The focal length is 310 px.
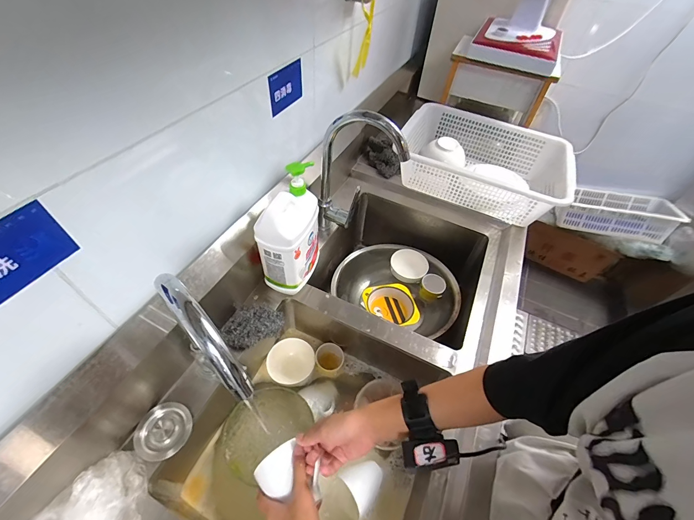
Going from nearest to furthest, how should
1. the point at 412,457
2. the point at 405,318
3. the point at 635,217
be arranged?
1. the point at 412,457
2. the point at 405,318
3. the point at 635,217

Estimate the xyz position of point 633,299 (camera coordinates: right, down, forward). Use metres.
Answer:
(1.504, 0.207, 1.638)

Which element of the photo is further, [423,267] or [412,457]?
[423,267]

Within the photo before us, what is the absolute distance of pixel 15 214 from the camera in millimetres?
308

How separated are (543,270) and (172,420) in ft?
6.327

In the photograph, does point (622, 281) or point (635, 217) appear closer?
point (635, 217)

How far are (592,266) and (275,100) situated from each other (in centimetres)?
185.6

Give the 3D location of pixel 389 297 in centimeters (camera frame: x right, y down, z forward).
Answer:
(12.2, 10.9, 90.0)

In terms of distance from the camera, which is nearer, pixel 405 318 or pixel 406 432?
pixel 406 432

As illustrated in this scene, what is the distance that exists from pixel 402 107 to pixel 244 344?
1.185 m

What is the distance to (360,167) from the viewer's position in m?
1.035

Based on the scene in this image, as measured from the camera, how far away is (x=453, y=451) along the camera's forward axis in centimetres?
38.9

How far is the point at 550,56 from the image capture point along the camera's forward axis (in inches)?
35.12

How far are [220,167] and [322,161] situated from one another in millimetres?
225

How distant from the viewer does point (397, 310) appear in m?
0.886

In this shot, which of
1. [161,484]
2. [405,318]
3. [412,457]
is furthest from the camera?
[405,318]

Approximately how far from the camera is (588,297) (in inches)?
66.93

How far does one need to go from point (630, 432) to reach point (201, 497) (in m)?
0.678

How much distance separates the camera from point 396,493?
61.4 cm

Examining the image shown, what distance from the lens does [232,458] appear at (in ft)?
2.083

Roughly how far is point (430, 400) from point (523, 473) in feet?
0.541

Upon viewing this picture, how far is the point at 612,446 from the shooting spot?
0.243m

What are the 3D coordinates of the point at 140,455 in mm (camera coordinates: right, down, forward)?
(-323, 305, 489)
